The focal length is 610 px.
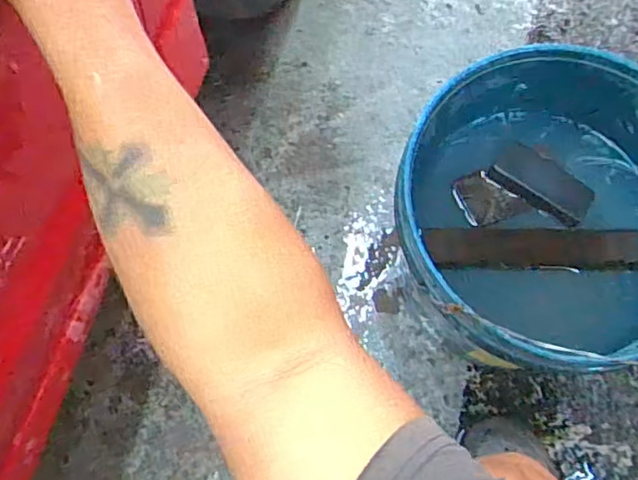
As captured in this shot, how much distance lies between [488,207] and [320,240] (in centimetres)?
27.9

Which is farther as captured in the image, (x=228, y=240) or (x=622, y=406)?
(x=622, y=406)

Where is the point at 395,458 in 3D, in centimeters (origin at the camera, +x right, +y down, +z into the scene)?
(3.4, 9.7, 27.5)

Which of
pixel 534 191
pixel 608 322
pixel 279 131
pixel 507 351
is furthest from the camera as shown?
pixel 279 131

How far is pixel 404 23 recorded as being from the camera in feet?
3.189

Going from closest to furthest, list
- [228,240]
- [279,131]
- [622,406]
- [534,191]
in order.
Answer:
1. [228,240]
2. [534,191]
3. [622,406]
4. [279,131]

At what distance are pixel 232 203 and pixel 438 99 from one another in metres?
0.327

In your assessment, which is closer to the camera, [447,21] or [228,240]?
[228,240]

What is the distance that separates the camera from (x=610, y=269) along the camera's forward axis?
0.665m

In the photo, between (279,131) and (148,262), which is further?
(279,131)

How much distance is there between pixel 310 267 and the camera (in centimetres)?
34.2

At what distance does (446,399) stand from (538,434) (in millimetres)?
128

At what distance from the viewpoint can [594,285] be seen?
69.6 cm

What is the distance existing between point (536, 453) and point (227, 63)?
2.250 ft

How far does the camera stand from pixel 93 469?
807 millimetres

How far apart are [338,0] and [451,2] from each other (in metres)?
0.190

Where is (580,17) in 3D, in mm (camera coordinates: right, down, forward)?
(441, -375, 979)

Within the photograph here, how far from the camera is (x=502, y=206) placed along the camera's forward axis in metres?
0.656

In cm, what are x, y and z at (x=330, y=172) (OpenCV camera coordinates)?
(1.7, -10.1, 90.4)

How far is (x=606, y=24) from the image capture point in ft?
3.261

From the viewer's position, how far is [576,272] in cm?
70.7

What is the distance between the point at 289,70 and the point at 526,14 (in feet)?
1.358

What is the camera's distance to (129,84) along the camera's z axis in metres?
0.322
